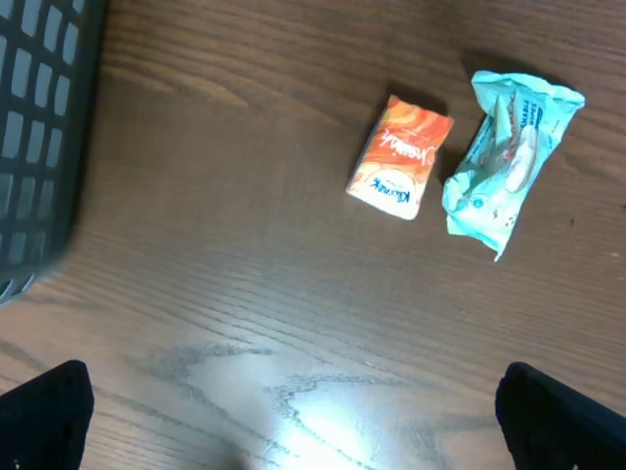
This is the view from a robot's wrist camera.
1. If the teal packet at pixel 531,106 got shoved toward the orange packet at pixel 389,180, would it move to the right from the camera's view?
No
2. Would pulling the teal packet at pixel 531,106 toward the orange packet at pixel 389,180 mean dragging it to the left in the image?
Yes
